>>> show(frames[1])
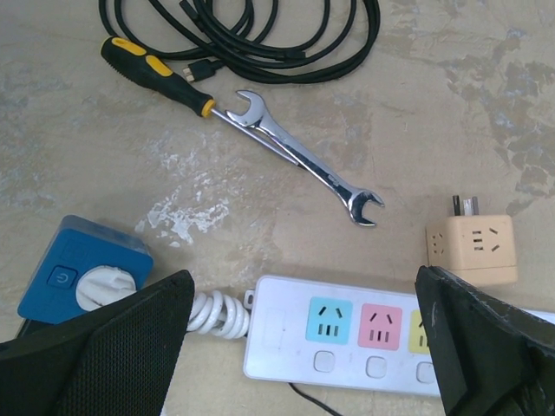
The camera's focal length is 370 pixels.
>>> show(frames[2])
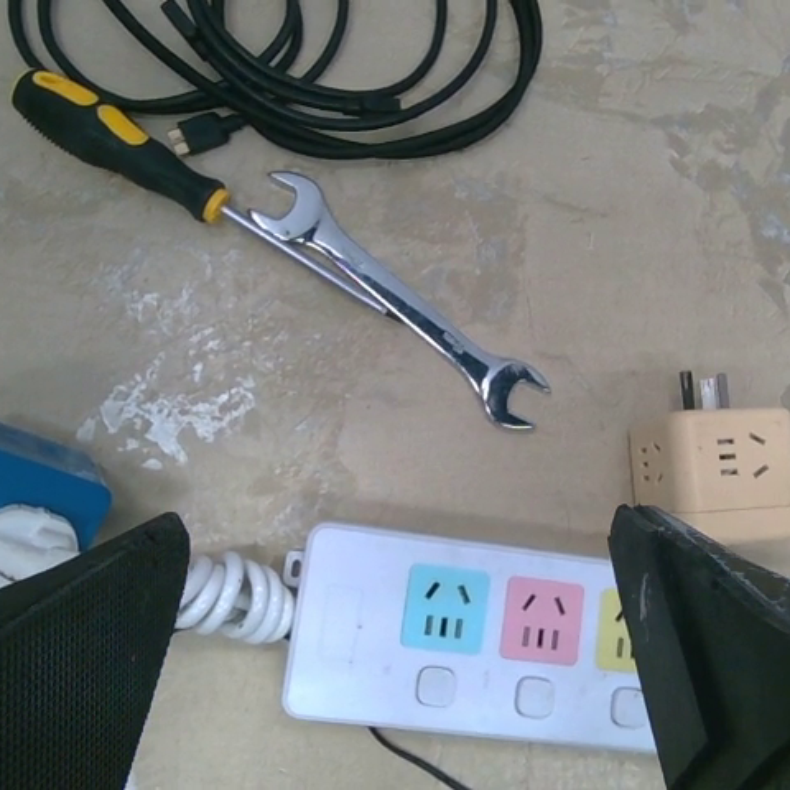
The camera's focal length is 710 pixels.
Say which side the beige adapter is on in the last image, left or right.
Right.
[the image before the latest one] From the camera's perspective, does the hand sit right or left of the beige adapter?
Left.
